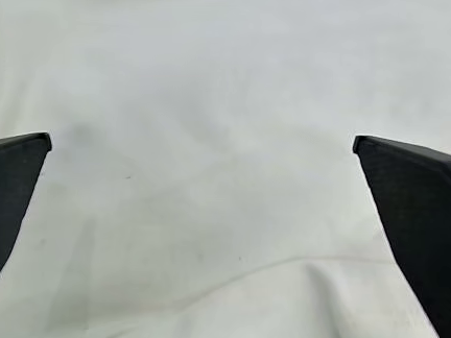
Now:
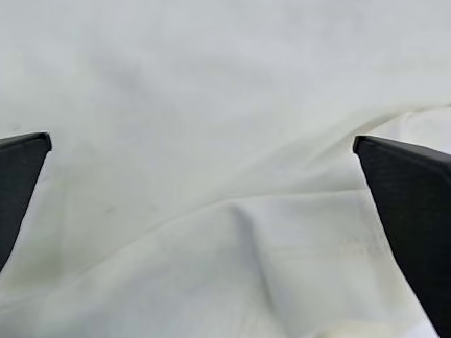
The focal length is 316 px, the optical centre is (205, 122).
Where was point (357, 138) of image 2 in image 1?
on the gripper
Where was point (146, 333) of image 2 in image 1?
out of view
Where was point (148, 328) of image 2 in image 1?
out of view
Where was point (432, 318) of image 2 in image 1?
on the gripper
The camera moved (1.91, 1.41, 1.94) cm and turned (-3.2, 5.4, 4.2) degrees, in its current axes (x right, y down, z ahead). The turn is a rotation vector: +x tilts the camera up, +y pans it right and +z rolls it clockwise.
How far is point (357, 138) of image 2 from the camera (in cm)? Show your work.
Same point in image 1: it moves with the camera, so can't triangulate
Depth by eye ≈ 9.1 cm
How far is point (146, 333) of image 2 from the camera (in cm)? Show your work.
Same point in image 1: out of view, so can't triangulate
Depth by eye ≈ 8.2 cm
